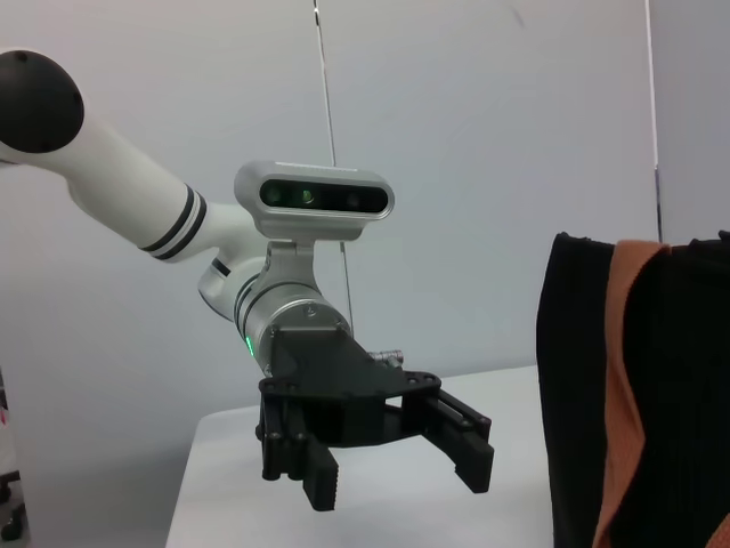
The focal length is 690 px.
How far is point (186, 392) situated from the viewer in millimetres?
805

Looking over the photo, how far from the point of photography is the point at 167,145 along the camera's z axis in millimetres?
776

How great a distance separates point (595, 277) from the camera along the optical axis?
259 mm

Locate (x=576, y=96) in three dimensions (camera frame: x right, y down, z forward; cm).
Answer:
(24.5, -21.6, 83.8)

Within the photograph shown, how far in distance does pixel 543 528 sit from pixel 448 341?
0.410m

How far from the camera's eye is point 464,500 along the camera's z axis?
1.652ft

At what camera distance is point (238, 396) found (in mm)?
815

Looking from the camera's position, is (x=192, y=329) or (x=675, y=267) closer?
(x=675, y=267)

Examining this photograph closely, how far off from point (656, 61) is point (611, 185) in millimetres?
154

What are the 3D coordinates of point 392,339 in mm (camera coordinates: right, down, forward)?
(25, 78, 845)

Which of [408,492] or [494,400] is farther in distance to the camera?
[494,400]

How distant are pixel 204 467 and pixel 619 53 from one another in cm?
66.2

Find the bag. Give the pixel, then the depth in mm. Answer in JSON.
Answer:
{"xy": [576, 389], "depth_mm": 265}

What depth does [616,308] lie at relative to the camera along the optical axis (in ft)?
0.807

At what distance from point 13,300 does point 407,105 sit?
0.493m

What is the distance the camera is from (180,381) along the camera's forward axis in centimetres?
80.3

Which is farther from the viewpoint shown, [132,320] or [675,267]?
[132,320]

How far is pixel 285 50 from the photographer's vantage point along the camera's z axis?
78.0 cm
